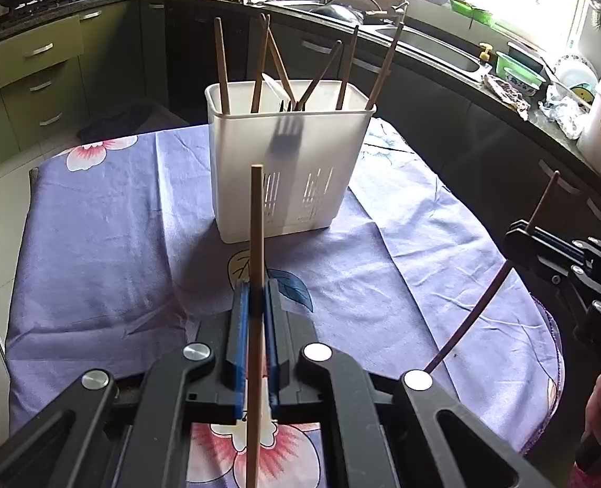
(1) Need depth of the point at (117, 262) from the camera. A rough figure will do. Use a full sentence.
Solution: From where the picture was taken, the point at (117, 262) is about 0.30 m away.
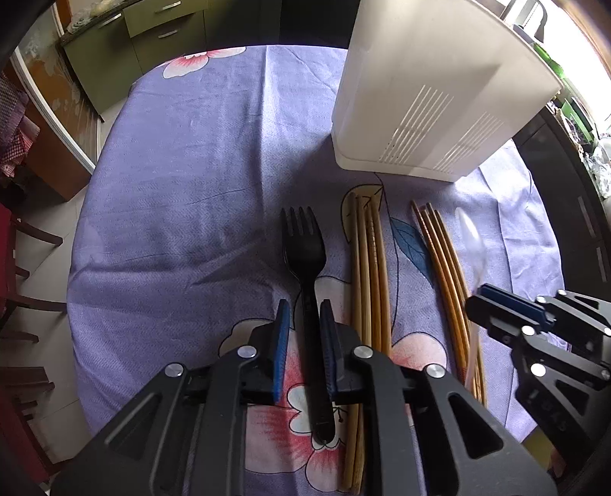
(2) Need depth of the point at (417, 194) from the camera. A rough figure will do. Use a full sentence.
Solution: From where the picture was taken, the point at (417, 194) is about 0.19 m away.
